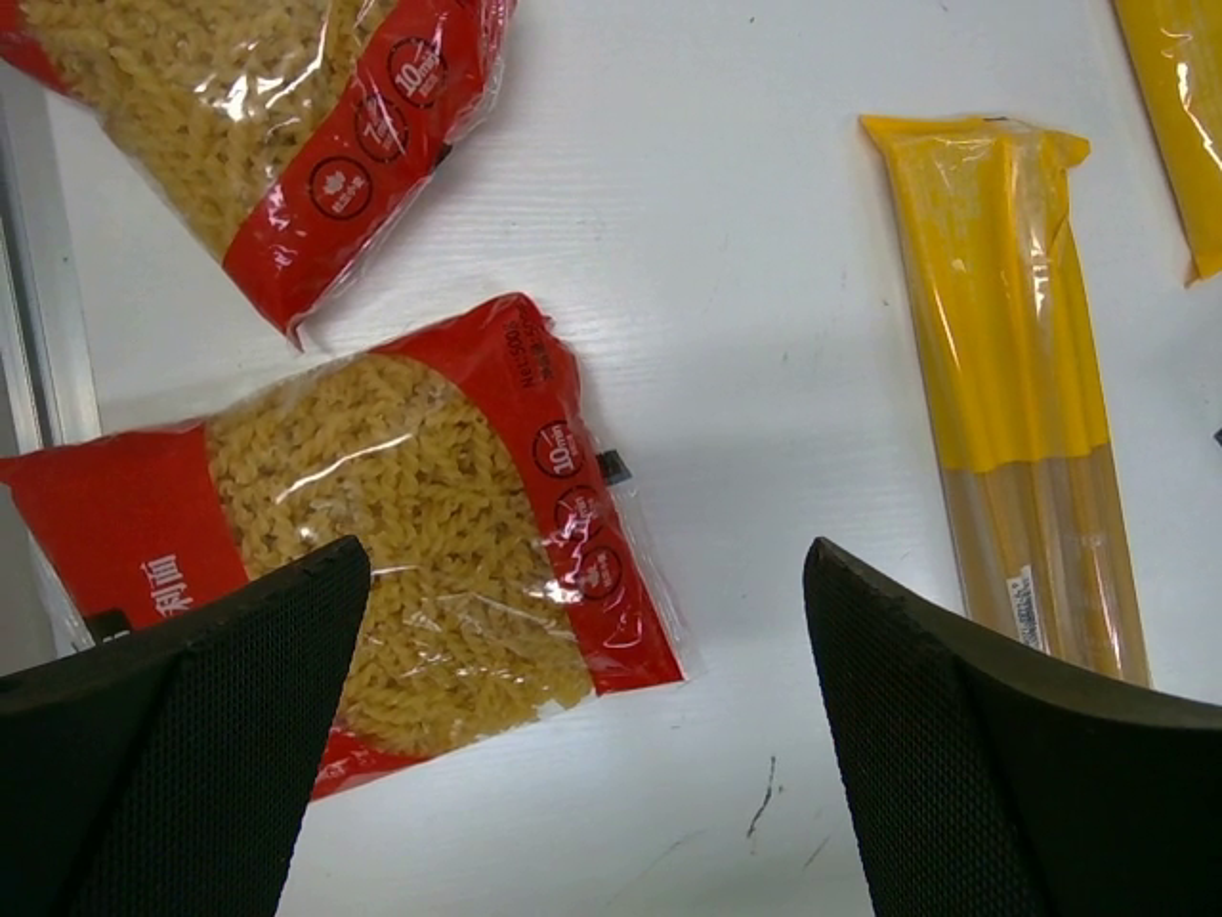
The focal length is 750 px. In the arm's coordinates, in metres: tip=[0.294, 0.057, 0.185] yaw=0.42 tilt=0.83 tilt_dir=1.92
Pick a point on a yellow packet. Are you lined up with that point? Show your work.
Yellow packet: pixel (978, 182)
Spot straight below the gripper: (569, 488)
Gap right in the image ≈ 0.163 m
Gap up in the image ≈ 0.123 m
Image right, in the arm's axes = (cos(yaw), sin(yaw)) = (cos(0.42), sin(0.42)) = (0.913, 0.408)
Image up, in the arm's axes = (-sin(yaw), cos(yaw)) = (-0.408, 0.913)
Move = gap right × image right + gap up × image up = 0.163 × (0.913, 0.408) + 0.123 × (-0.408, 0.913) = (0.099, 0.179) m
Target = tip + move = (0.294, 0.057) + (0.099, 0.179) = (0.393, 0.236) m
Distance to move = √(0.099² + 0.179²) = 0.205 m
Lined up (within 0.02 m)? 0.205 ≥ 0.02, so no
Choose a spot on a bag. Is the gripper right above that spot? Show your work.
Bag: pixel (440, 447)
Spot straight below the gripper: (569, 488)
Gap right in the image ≈ -0.048 m
Gap up in the image ≈ 0.016 m
Image right, in the arm's axes = (cos(yaw), sin(yaw)) = (cos(0.42), sin(0.42)) = (0.913, 0.408)
Image up, in the arm's axes = (-sin(yaw), cos(yaw)) = (-0.408, 0.913)
Move = gap right × image right + gap up × image up = -0.048 × (0.913, 0.408) + 0.016 × (-0.408, 0.913) = (-0.050, -0.005) m
Target = tip + move = (0.294, 0.057) + (-0.050, -0.005) = (0.244, 0.052) m
Distance to move = √((-0.050)² + (-0.005)²) = 0.050 m
Lined up (within 0.02 m)? 0.050 ≥ 0.02, so no
